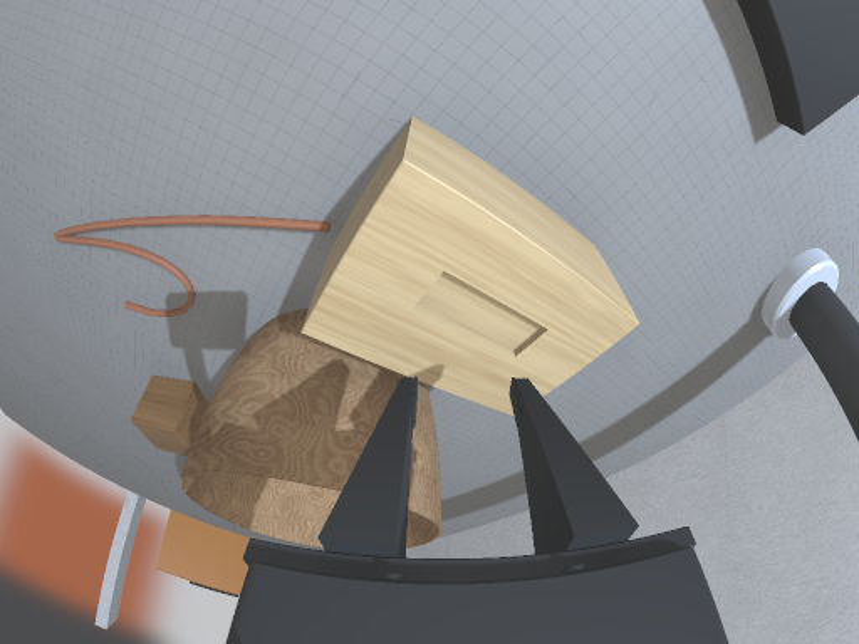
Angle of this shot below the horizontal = 46 degrees
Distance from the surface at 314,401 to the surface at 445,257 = 3.7 inches
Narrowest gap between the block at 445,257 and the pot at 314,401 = 0.9 inches
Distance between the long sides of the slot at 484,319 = 0.8 inches
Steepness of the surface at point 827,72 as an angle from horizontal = 0 degrees
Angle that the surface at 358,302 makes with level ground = 0 degrees
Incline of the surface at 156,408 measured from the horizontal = 90 degrees
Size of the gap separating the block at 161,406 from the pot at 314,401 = 2.6 inches
